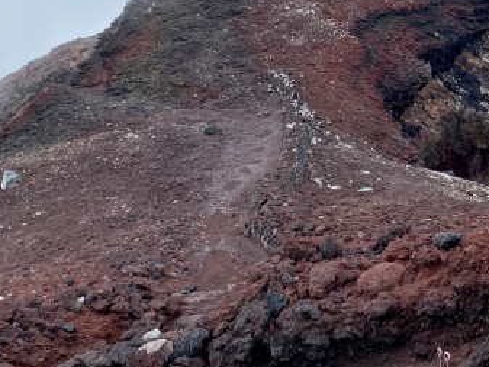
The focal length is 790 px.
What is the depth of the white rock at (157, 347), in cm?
661.7
